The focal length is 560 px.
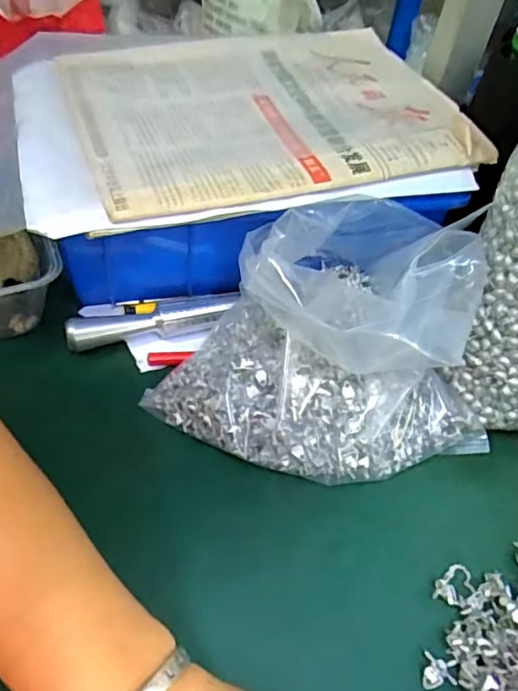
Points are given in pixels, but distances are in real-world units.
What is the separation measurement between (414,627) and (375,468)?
0.280 ft

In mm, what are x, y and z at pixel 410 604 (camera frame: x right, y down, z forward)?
(80, 136, 298)

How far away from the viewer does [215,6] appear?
141.6 cm

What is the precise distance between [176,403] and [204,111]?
0.687 ft

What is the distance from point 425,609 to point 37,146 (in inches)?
14.09

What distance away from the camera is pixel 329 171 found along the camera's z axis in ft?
1.18

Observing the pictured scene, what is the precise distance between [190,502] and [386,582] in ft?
0.38

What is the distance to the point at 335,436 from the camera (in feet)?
1.10

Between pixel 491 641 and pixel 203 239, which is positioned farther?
pixel 203 239

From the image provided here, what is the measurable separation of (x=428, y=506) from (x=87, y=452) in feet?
0.68

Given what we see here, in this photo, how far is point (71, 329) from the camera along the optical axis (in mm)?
358

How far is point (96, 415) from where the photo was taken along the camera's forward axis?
0.35m

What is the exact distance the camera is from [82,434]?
34.7cm

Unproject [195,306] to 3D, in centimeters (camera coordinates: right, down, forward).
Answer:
(-4.4, -2.7, 39.1)

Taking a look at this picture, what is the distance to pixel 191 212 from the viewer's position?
333 mm

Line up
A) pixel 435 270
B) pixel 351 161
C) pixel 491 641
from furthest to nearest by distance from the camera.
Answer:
pixel 351 161, pixel 435 270, pixel 491 641

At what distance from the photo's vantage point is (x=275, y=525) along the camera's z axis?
31.2 centimetres

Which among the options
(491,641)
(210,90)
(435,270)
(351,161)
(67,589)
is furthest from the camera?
(210,90)

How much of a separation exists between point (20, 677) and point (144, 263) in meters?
0.28

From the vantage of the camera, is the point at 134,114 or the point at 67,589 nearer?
the point at 67,589

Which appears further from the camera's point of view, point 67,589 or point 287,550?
point 287,550

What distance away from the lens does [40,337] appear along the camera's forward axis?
0.38 meters

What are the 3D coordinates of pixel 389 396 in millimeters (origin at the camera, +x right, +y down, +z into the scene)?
(77, 30, 333)
